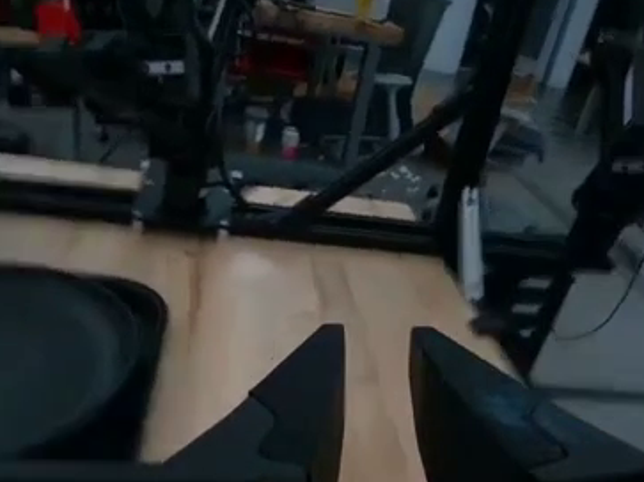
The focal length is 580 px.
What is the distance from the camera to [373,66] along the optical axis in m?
2.622

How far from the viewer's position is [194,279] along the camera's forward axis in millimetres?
658

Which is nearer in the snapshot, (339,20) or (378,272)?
(378,272)

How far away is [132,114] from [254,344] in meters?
0.245

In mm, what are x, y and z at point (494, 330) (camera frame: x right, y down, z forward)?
(203, 106, 669)

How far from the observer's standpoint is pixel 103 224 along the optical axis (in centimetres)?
73.6

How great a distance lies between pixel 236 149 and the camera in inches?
113.52

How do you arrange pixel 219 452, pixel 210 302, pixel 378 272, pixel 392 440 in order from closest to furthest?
pixel 219 452 → pixel 392 440 → pixel 210 302 → pixel 378 272

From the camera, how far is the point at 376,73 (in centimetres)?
271.0

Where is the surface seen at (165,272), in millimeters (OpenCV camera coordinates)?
(-178, 36, 658)

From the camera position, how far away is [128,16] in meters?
0.484

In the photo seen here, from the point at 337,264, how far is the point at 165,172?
9.85 inches

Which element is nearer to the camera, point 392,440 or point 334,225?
point 392,440

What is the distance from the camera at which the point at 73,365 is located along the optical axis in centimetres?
47.5

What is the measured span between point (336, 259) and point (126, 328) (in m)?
0.323

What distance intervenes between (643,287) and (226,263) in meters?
2.766

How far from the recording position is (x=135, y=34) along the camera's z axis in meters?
0.488

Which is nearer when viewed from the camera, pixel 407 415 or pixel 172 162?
pixel 407 415

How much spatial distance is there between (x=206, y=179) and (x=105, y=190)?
15.7cm

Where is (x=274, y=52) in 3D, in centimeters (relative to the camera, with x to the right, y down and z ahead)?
(-27.8, -109.9, 338.6)

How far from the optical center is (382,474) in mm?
445

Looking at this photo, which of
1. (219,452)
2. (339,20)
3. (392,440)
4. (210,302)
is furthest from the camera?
(339,20)

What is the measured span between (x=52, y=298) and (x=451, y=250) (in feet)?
1.693
